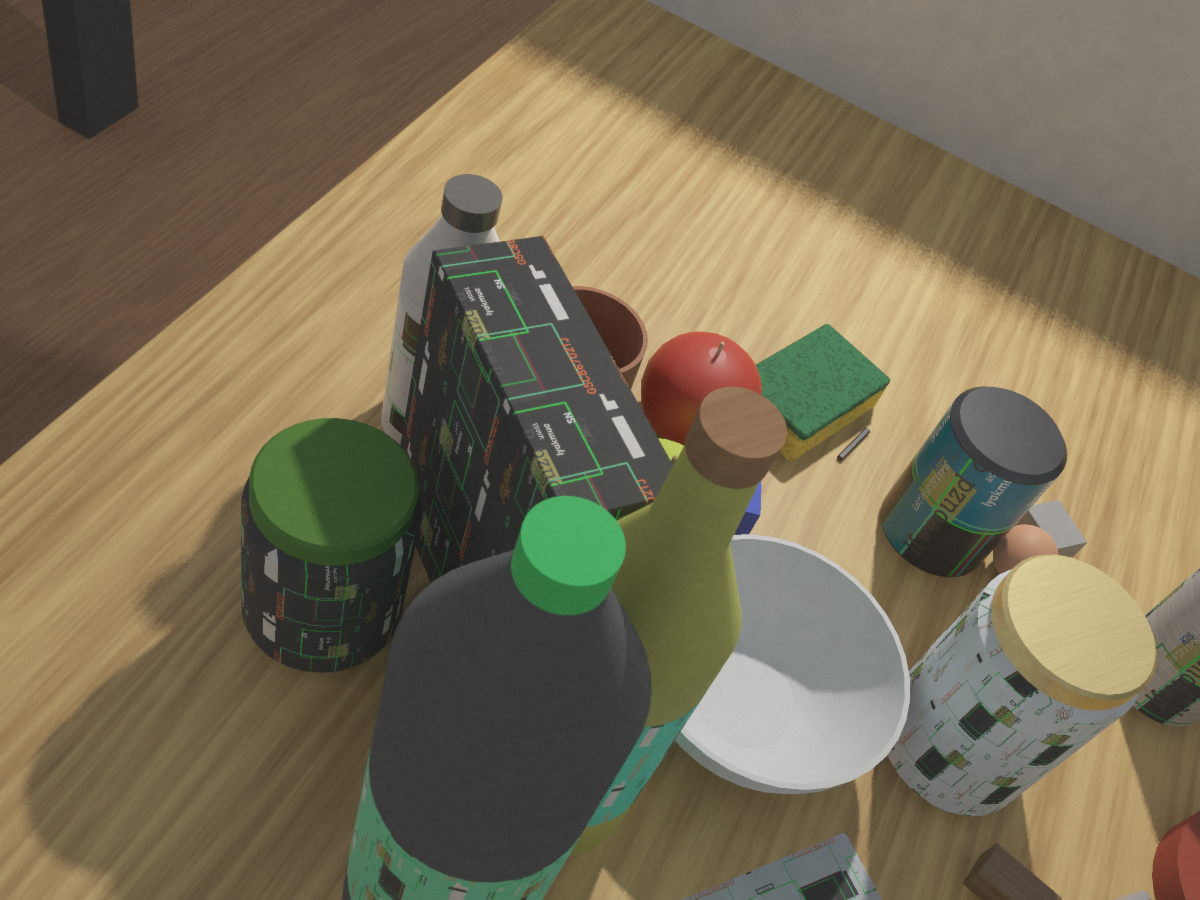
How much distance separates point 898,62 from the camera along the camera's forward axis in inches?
40.95

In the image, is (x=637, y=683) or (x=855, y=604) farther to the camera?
(x=855, y=604)

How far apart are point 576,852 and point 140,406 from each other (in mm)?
361

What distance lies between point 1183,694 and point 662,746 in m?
0.370

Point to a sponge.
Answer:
(819, 387)

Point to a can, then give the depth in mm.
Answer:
[972, 480], 693 mm

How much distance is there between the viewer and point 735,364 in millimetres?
739

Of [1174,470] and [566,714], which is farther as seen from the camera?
[1174,470]

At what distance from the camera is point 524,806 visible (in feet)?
1.213

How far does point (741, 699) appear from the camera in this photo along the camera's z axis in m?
0.670

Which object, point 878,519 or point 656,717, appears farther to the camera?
point 878,519

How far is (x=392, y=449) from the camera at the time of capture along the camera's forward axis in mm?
577

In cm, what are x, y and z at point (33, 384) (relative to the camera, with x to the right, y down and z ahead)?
(-81.4, -9.4, 170.7)

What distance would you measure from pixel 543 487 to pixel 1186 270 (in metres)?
0.788

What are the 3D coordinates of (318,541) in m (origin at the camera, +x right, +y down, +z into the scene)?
(-0.127, 0.041, 0.536)

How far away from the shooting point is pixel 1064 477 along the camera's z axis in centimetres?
84.8

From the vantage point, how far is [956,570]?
2.474ft

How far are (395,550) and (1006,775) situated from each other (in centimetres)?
33.3

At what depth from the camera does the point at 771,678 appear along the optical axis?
683 mm
